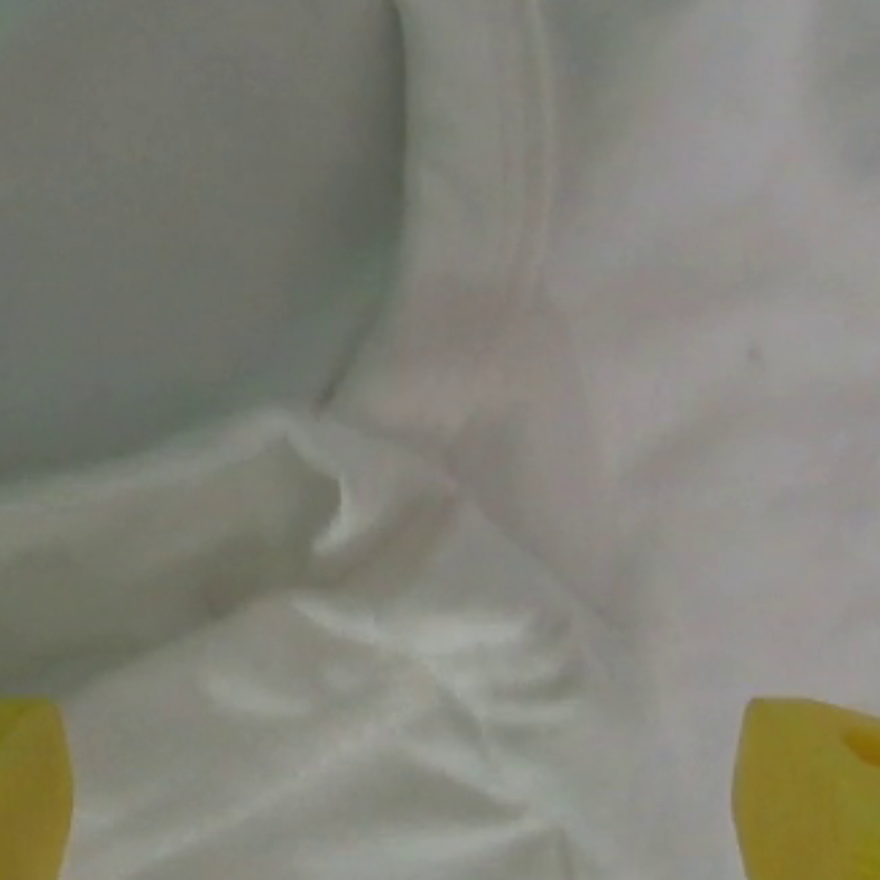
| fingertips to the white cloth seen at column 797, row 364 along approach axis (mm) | 67 |
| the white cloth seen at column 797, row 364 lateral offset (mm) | right by 56 |
